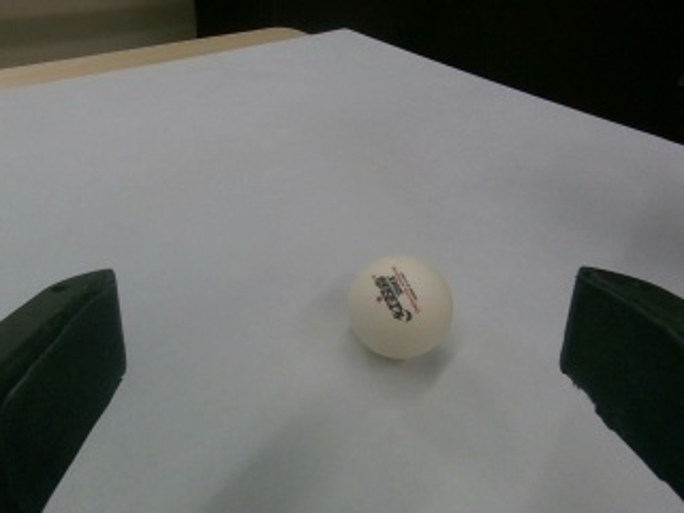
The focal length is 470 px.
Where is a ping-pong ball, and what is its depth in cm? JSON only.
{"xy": [400, 296], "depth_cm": 16.2}
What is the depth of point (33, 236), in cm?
21.8
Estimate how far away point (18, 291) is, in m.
0.19
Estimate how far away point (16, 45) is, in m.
1.27
